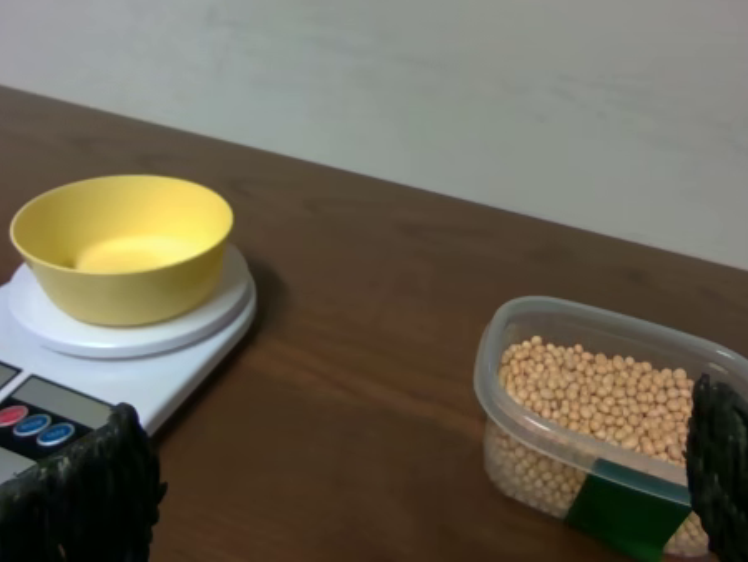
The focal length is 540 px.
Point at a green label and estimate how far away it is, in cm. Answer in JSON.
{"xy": [629, 506], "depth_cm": 23.7}
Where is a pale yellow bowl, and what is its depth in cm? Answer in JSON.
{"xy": [118, 236], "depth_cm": 36.3}
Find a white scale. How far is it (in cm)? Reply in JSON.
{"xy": [7, 378], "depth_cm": 28.3}
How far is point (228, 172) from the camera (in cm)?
59.9
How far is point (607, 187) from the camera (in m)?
0.589
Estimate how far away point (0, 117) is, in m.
0.639
